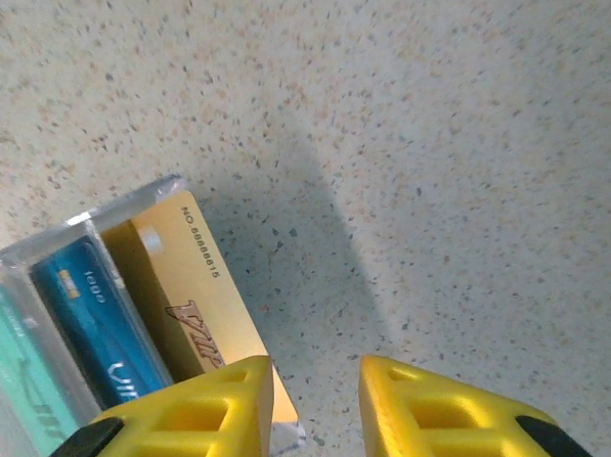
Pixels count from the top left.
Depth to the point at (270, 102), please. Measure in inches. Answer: 7.6in
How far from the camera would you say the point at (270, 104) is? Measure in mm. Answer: 193mm
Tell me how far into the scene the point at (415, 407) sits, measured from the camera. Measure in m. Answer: 0.069m
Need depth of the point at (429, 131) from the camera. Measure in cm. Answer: 20.9cm
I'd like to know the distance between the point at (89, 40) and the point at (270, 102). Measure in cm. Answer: 8.4cm
